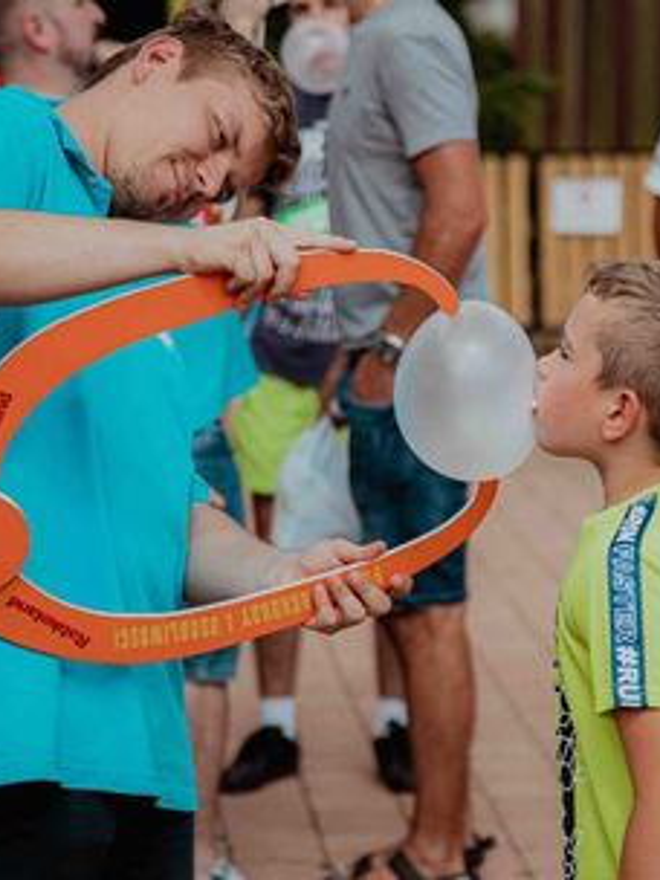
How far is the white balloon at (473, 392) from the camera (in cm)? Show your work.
Opposite edges: (465, 300), (465, 483)
Actual span ~ 23.6 cm
Apparent span = 483 - 300 = 183 px
Focal length ~ 2580 px
Depth = focal length * actual span / apparent span = 2580 * 23.6 / 183 = 332.7 cm
